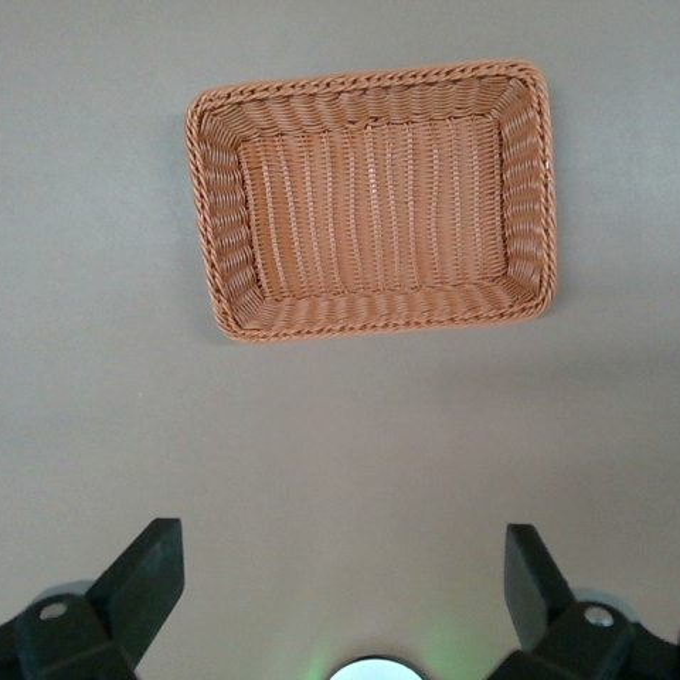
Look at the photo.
The physical width of the brown woven basket at (x=370, y=201) comes out to 24.6 cm.
Lengthwise, the brown woven basket at (x=370, y=201) comes in at around 34.6 cm.
In this image, the depth of the brown woven basket at (x=370, y=201) is roughly 59.0 cm.
